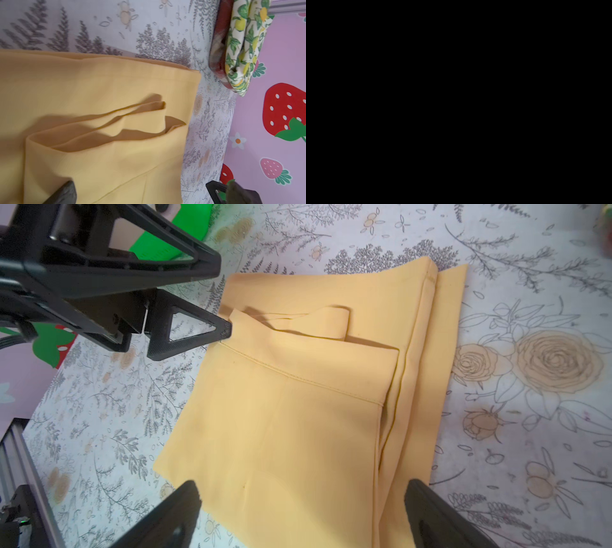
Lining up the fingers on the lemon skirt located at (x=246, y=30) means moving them 0.164 m to the right and 0.064 m up.
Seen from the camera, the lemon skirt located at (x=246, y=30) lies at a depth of 0.269 m.
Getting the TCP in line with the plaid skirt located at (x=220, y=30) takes 0.127 m to the right and 0.062 m up.
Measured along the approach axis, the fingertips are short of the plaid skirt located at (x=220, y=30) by 0.245 m.
